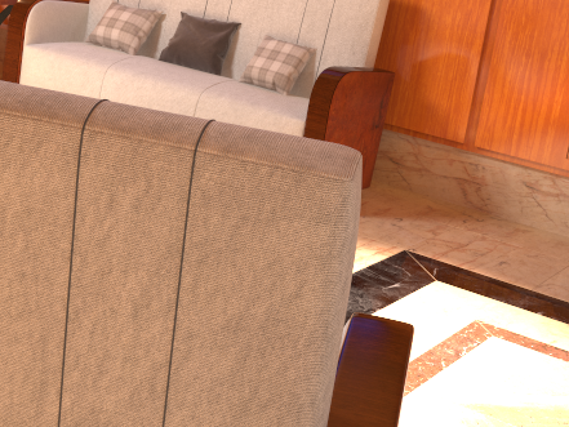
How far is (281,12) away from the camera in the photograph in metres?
5.11

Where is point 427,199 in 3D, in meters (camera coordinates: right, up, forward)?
(0.64, 0.07, 5.23)

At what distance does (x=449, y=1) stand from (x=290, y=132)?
3.22 feet

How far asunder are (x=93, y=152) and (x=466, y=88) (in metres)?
3.82

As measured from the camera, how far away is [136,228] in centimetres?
143

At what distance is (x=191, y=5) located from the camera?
210 inches

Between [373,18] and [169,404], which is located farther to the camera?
[373,18]

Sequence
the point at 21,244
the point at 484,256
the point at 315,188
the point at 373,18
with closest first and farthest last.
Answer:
the point at 315,188
the point at 21,244
the point at 484,256
the point at 373,18

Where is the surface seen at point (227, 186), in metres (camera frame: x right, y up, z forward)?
(-0.07, 0.03, 1.39)

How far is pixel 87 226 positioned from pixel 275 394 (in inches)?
12.7

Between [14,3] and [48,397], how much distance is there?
14.5 feet

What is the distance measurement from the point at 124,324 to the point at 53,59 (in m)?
3.99

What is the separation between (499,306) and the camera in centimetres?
396

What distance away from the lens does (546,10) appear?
4817mm

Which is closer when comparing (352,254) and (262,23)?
(352,254)

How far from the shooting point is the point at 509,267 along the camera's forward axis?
441 cm

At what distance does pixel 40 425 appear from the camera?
157 cm

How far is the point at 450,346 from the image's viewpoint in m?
3.53

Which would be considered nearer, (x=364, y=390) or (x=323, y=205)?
(x=323, y=205)

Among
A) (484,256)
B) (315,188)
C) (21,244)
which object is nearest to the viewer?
(315,188)

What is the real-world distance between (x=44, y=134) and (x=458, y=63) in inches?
151

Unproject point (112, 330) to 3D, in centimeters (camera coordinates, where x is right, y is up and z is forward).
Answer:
(-22, -15, 150)

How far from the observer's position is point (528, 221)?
16.6 ft
